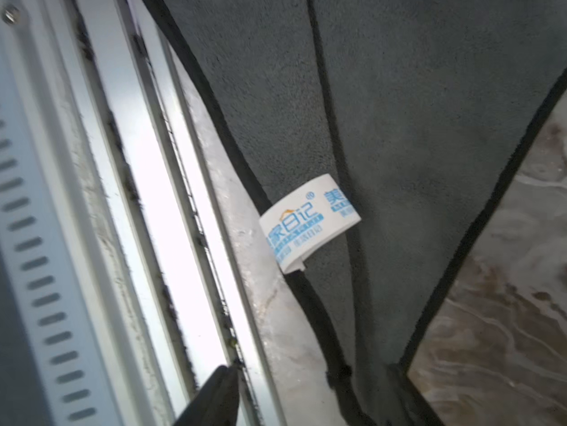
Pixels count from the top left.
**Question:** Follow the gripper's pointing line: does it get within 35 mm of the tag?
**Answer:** Yes

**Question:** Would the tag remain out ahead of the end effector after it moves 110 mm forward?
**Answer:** No

